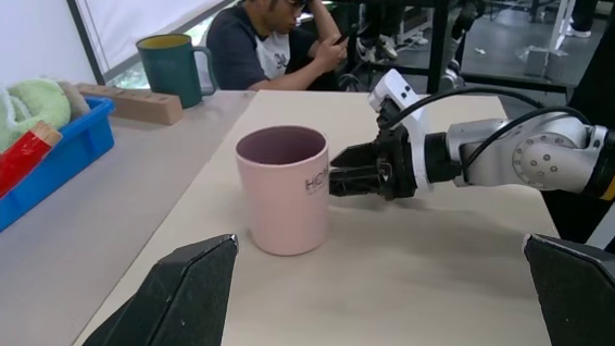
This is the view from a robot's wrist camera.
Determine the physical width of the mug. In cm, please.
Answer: Approx. 7.6 cm.
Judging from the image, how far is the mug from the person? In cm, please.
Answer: Approx. 109.7 cm.
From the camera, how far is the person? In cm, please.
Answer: Approx. 129.0 cm.
